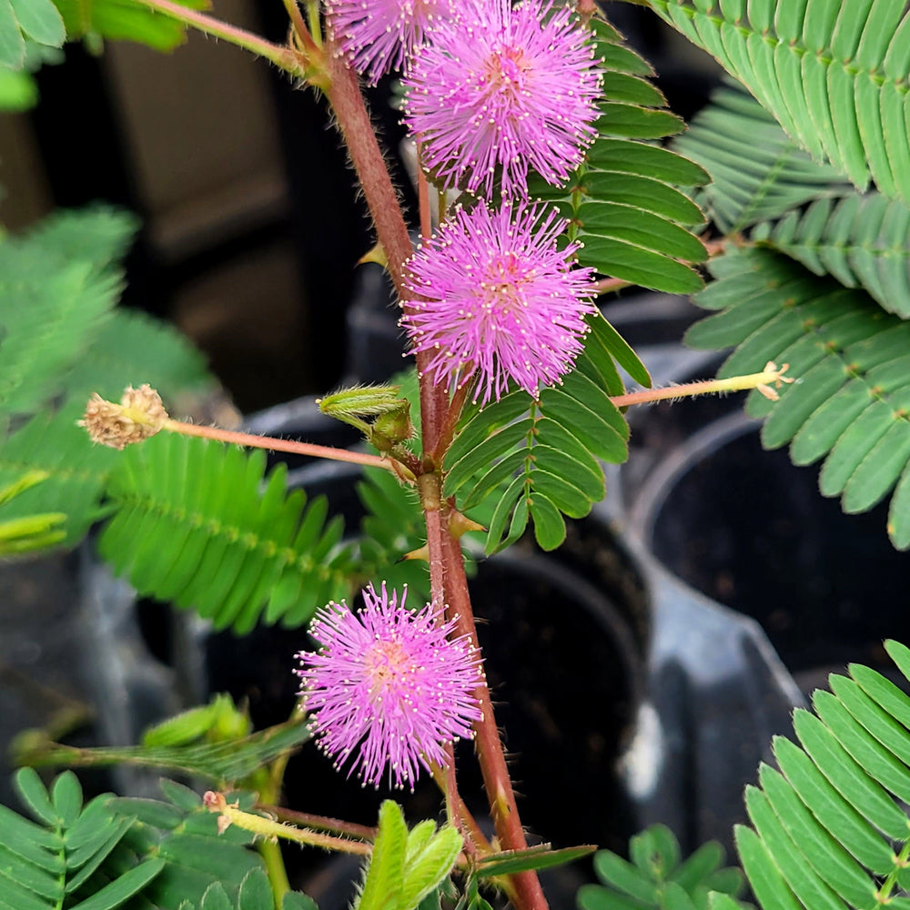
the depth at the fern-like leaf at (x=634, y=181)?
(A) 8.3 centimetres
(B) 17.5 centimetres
(B)
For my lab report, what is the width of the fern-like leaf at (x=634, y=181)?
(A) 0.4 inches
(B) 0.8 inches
(B)
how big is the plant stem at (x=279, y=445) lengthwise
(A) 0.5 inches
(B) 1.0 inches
(B)
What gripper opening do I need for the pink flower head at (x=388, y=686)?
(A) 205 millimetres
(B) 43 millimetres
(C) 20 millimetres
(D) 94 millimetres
(C)
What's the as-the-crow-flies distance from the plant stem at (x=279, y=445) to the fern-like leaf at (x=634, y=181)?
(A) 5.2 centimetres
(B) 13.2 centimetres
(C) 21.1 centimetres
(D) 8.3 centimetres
(A)
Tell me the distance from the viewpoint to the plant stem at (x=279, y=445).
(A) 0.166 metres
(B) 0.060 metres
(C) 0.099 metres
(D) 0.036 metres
(A)
